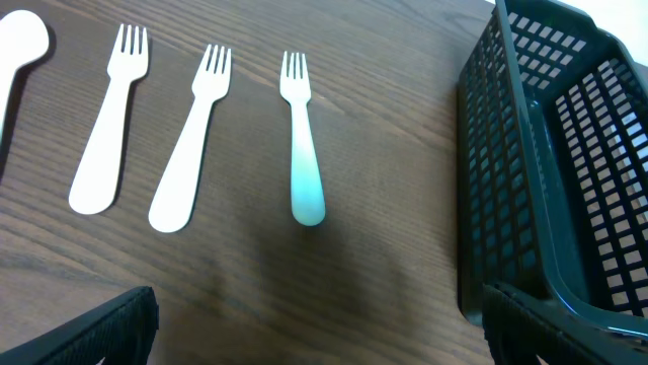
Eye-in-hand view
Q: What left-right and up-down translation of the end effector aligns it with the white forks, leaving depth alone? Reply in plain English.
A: 14.3 centimeters to the left and 0.8 centimeters up to line up with the white forks.
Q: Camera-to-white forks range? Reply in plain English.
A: The depth is 21.3 centimeters.
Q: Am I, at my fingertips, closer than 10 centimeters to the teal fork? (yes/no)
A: No
